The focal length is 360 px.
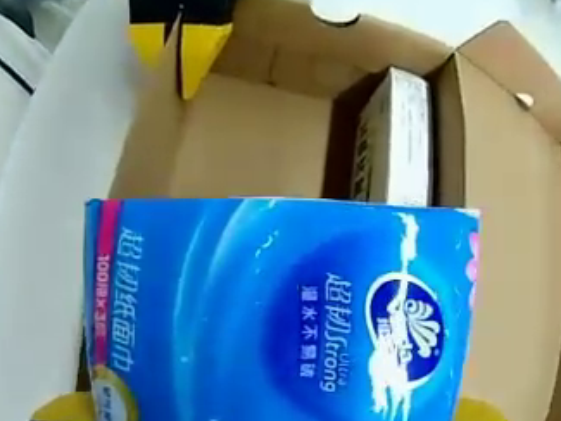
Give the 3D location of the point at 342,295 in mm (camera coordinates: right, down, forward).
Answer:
(12, 16, 68)

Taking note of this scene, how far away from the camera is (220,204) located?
72mm

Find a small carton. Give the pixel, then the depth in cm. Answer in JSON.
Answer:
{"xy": [392, 140], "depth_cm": 18.8}

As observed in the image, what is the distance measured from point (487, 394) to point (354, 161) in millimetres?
171

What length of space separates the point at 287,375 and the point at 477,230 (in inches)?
2.10

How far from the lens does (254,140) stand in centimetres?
24.4

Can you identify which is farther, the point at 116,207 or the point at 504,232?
the point at 504,232

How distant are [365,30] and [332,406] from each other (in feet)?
0.62

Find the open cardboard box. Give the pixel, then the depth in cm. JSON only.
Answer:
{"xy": [530, 183], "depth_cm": 19.8}

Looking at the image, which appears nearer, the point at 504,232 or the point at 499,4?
the point at 504,232

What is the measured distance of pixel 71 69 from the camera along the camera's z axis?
0.24m

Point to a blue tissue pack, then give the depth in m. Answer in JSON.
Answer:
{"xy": [271, 390], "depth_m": 0.062}

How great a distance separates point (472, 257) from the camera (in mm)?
75

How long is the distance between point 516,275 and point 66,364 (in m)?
0.28

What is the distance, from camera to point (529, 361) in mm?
175

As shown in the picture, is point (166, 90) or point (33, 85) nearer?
point (166, 90)

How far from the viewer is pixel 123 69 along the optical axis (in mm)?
244

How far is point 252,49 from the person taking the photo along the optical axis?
0.714ft

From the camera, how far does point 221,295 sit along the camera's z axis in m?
0.07

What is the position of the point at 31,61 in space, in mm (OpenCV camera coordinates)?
(-219, -139, 251)
